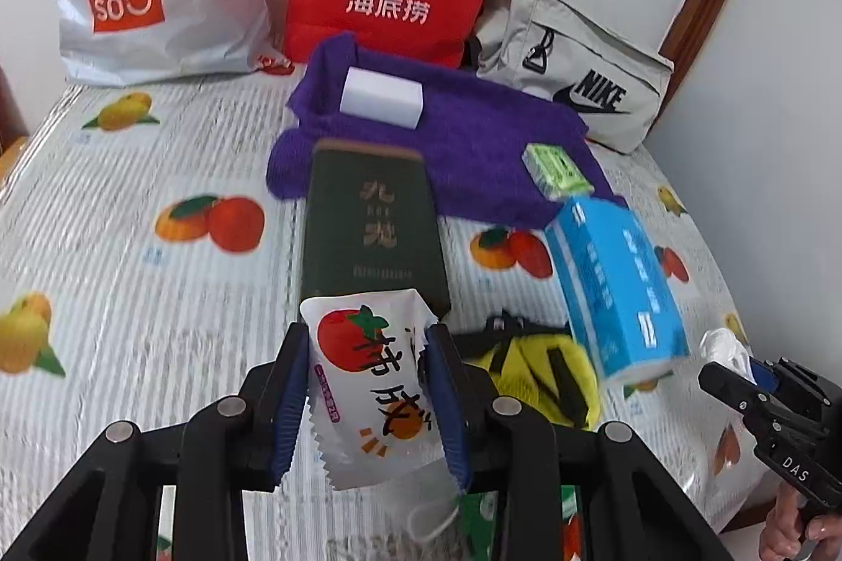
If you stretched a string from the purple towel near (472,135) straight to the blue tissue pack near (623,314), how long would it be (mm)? That's roughly 252 millimetres.
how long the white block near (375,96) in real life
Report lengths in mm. 79 millimetres or so.
